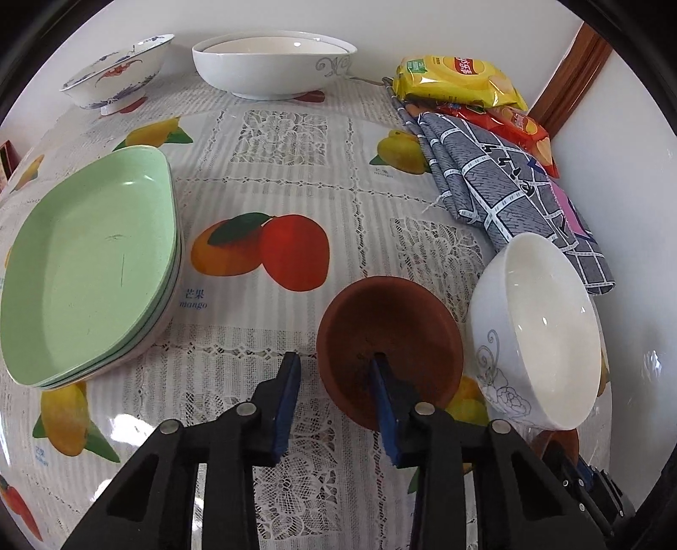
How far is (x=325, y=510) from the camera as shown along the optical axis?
9.7 cm

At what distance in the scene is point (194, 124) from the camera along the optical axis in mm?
177

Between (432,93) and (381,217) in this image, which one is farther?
(432,93)

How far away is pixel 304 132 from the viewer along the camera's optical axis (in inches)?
7.93

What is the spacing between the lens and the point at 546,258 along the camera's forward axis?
0.134 m

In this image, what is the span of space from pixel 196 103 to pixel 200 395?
0.979 ft

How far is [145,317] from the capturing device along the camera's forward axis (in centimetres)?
8.0

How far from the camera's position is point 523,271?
136 mm

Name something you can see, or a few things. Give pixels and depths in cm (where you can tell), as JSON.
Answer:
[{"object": "blue-and-red patterned bowl", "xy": [114, 76]}, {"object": "grey checked cloth", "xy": [504, 191], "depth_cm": 15.4}, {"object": "large white bowl", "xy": [275, 68]}]

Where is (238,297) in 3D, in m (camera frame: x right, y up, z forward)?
(-0.052, -0.001, 0.134)

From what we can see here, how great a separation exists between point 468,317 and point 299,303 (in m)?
0.097

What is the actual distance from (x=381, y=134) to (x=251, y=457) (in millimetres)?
268

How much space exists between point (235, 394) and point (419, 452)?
8.9 cm

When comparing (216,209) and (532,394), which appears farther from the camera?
(216,209)

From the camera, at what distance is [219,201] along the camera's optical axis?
15.6 centimetres

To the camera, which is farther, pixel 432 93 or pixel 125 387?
pixel 432 93

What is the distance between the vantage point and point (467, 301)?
0.548 ft

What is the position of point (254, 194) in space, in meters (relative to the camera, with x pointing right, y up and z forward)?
(-0.055, 0.069, 0.164)
